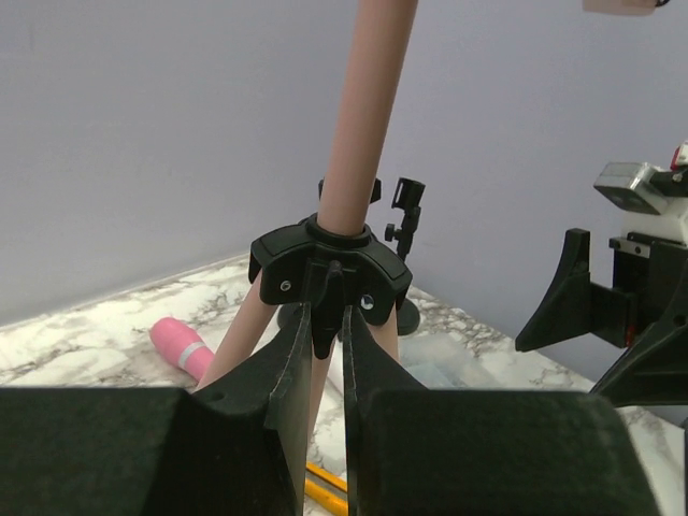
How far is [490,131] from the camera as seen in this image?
0.706 m

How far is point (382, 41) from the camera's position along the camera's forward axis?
0.425 ft

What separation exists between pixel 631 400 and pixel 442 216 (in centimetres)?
53.8

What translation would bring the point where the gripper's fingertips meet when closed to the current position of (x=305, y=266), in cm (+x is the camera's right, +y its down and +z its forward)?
(-0.9, -1.8, 0.5)

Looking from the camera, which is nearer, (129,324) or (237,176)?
(129,324)

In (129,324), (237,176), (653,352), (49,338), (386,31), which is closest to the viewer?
(386,31)

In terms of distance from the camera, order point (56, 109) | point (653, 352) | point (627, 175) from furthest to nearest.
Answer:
point (56, 109), point (627, 175), point (653, 352)

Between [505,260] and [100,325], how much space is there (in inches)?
25.15

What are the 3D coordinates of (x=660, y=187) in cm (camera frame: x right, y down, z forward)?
(22.9, -5.5, 30.5)

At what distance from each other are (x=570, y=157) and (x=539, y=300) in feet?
0.794

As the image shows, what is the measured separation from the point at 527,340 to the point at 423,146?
1.623ft

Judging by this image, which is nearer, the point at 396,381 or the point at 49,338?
the point at 396,381

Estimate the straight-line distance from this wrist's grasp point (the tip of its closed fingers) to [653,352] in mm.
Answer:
252

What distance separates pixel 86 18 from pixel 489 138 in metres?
0.585

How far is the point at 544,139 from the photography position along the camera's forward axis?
662 millimetres

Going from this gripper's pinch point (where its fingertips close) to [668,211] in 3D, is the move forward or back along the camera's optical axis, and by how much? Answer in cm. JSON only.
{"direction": "forward", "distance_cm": 15.9}

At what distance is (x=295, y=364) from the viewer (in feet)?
0.307

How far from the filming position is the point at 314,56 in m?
0.731

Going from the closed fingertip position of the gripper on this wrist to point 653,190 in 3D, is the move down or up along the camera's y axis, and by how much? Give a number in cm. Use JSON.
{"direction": "up", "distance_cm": 7.2}

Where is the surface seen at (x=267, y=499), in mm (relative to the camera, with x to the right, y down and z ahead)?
(-13, 39, 69)

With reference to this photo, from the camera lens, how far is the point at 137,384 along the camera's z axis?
46.8 cm

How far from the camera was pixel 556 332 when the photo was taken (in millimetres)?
381

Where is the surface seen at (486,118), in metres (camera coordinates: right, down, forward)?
(0.233, -0.243, 0.704)

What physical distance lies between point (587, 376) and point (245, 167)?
676 millimetres

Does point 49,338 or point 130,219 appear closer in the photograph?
point 49,338

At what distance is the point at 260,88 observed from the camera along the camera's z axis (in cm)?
67.0

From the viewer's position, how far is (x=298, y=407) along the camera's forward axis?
0.315 feet
